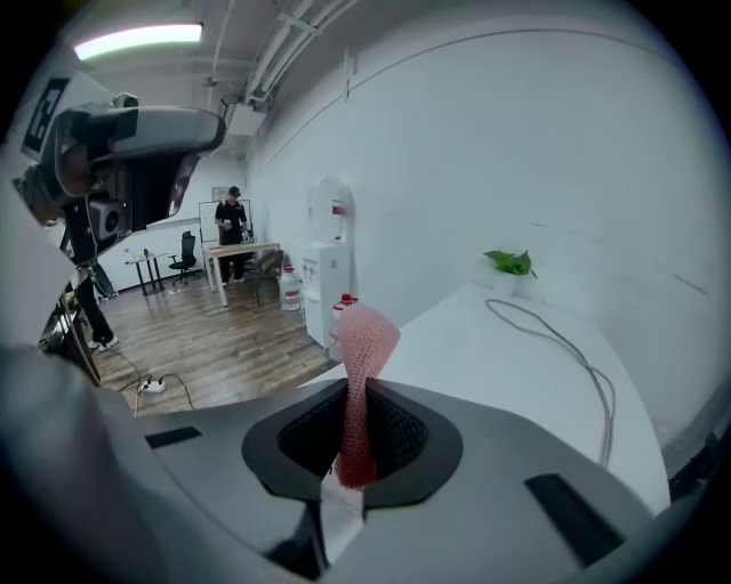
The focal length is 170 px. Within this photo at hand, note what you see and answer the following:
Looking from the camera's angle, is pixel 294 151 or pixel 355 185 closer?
pixel 355 185

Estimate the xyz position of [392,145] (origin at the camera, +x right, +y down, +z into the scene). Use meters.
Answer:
(0.178, -0.903, 0.855)

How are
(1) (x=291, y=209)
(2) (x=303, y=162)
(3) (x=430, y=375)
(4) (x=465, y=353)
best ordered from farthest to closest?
(1) (x=291, y=209), (2) (x=303, y=162), (4) (x=465, y=353), (3) (x=430, y=375)

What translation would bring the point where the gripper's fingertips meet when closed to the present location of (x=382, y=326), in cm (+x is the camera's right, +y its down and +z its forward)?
(2.1, -2.8, 2.4)

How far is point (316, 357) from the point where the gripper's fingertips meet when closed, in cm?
138.5

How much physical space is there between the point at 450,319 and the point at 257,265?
8.972ft

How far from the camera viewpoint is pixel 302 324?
5.934 ft

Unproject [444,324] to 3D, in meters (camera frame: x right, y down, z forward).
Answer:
(0.200, 0.076, 0.398)

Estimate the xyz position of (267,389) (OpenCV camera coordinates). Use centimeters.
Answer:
(-64.8, 65.4, 100.7)

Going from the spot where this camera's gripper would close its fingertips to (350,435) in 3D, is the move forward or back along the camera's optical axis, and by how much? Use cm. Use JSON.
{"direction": "back", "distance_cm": 2.2}

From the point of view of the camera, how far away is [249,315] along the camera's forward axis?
1922 mm

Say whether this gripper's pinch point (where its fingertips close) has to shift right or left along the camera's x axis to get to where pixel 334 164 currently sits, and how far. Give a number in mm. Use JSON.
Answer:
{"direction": "left", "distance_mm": 234}

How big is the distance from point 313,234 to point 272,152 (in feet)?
7.450

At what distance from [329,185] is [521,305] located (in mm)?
1292

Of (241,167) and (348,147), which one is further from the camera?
(241,167)

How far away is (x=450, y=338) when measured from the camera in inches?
13.53

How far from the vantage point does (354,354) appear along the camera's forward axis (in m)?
0.112

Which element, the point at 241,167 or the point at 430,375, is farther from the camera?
the point at 241,167

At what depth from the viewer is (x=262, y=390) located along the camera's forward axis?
98.9 centimetres

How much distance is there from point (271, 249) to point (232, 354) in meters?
1.796

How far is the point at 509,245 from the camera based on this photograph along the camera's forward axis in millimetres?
601

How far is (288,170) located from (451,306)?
2399mm

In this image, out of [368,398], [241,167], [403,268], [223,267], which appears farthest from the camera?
[241,167]

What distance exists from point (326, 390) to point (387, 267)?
1.072m

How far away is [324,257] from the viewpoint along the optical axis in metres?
1.199

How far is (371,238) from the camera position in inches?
45.46

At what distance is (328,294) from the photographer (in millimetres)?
1303
